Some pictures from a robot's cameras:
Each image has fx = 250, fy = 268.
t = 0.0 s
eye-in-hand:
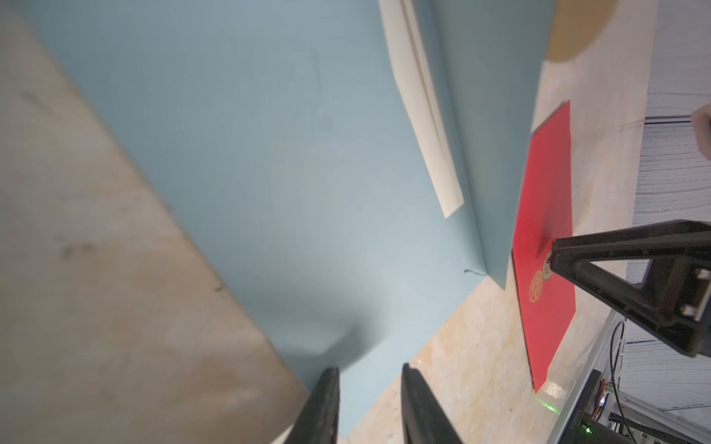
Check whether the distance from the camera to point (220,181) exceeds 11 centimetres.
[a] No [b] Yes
a

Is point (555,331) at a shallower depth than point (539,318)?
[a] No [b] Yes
a

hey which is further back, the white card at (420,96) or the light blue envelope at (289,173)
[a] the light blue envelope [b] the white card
b

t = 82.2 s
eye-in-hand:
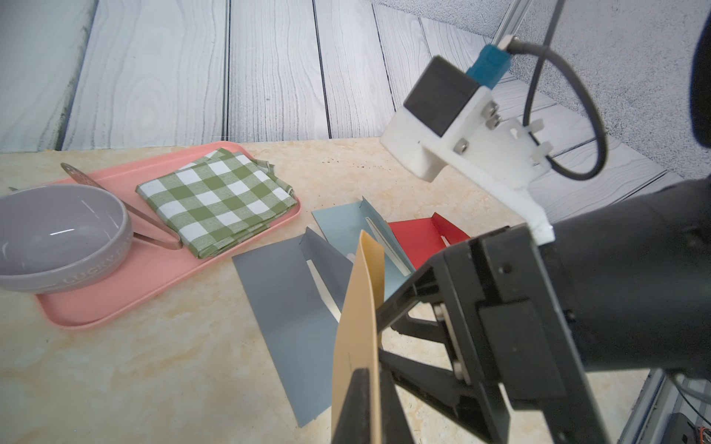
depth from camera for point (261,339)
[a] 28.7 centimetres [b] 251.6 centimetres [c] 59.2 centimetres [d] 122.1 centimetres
a

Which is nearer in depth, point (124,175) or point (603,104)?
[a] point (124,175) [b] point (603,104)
a

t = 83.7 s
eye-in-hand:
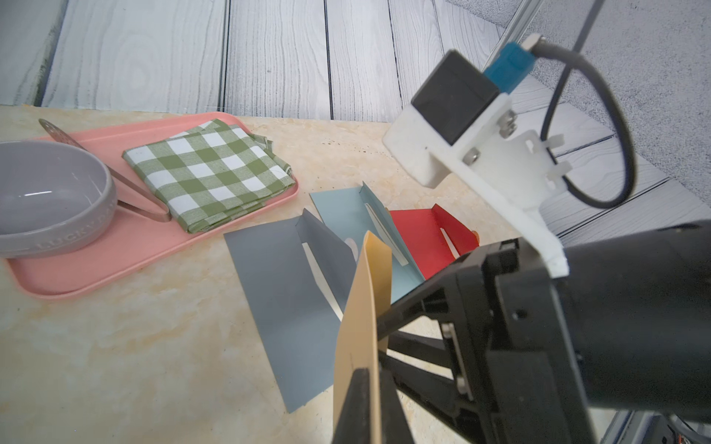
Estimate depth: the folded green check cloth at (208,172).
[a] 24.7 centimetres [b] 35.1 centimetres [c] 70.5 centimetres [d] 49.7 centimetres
b

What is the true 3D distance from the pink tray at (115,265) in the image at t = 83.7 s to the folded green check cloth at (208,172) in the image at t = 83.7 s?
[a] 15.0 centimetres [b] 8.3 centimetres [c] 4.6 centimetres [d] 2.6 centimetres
a

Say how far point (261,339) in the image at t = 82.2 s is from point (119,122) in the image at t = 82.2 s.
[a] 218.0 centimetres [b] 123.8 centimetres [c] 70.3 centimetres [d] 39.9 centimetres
d

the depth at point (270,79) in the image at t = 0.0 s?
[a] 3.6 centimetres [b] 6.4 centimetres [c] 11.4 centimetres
b

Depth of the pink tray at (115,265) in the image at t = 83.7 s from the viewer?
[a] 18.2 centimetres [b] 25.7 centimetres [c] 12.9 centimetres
b

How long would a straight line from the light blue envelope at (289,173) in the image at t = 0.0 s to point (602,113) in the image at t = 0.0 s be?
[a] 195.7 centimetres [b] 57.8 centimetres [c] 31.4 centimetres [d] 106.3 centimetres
c

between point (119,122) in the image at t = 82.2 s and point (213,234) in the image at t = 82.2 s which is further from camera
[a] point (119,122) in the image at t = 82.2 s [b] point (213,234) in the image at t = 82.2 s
a

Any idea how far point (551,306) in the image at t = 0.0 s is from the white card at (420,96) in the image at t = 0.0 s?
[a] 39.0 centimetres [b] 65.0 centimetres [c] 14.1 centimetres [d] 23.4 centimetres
d

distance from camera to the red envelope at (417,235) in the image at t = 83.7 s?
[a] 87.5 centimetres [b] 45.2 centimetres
b

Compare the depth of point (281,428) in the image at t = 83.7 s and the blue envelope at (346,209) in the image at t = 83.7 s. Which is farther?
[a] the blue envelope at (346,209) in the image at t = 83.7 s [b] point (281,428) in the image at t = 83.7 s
a

